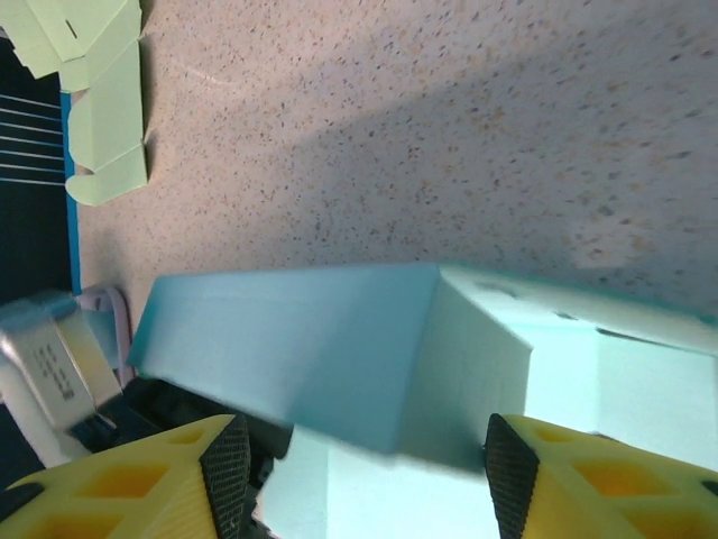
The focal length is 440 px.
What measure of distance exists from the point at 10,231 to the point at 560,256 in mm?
690

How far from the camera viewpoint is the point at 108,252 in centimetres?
49.8

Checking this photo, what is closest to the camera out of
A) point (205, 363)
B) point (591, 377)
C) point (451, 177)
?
point (205, 363)

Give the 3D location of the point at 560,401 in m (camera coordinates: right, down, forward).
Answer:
(0.079, 0.050, 0.172)

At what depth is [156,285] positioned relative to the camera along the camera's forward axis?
0.600ft

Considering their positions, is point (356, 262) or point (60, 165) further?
point (60, 165)

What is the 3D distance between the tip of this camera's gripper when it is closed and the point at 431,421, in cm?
1.5

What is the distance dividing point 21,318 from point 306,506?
0.208 m

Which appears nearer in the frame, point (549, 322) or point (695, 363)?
point (695, 363)

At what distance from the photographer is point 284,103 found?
0.913 ft

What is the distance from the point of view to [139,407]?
0.183 meters

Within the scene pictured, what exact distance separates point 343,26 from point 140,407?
0.218 m

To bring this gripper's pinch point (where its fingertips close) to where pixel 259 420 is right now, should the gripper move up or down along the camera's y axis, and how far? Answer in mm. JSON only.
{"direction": "down", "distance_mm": 30}

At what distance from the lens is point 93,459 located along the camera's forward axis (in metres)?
0.070

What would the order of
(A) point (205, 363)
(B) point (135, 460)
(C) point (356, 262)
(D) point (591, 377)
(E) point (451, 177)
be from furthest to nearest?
(C) point (356, 262) → (E) point (451, 177) → (D) point (591, 377) → (A) point (205, 363) → (B) point (135, 460)

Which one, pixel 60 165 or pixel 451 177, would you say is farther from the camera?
pixel 60 165

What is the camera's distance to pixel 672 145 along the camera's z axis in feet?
0.477

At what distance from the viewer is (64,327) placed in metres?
0.141

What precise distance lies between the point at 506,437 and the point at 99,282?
55.7 centimetres

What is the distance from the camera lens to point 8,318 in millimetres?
133

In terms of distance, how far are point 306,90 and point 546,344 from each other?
197mm

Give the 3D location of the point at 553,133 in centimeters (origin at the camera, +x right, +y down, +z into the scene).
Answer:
(7.5, -5.5, 17.0)

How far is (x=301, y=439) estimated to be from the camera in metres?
0.278

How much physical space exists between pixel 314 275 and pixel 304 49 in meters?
0.203

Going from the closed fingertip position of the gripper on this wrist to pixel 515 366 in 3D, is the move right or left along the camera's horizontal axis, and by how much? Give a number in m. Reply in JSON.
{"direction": "right", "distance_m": 0.042}

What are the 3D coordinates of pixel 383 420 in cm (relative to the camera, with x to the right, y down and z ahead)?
(0.4, 2.7, 8.2)

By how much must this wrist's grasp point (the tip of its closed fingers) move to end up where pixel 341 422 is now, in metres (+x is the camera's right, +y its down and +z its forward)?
(-0.005, -0.005, -0.005)
